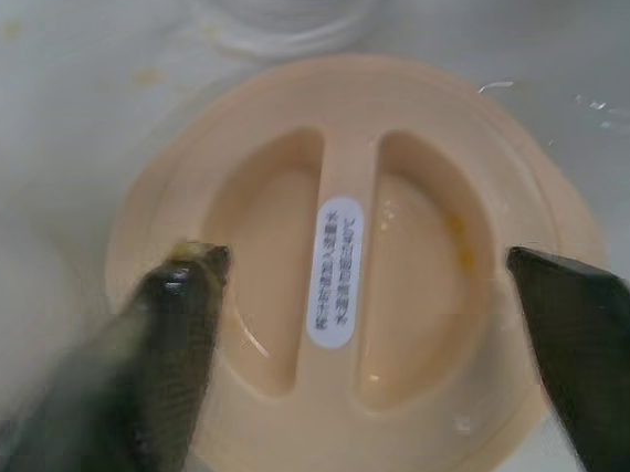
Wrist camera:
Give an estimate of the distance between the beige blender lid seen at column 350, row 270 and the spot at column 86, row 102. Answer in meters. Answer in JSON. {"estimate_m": 0.132}
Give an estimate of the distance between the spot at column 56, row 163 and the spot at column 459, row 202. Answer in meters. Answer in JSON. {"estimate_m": 0.147}
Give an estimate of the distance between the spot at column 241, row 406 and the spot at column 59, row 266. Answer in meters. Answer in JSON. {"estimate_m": 0.084}
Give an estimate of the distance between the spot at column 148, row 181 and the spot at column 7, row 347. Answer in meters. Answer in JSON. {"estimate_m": 0.057}
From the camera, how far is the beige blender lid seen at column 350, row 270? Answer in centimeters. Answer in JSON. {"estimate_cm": 10.8}
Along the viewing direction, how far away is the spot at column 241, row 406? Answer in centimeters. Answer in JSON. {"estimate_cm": 11.2}
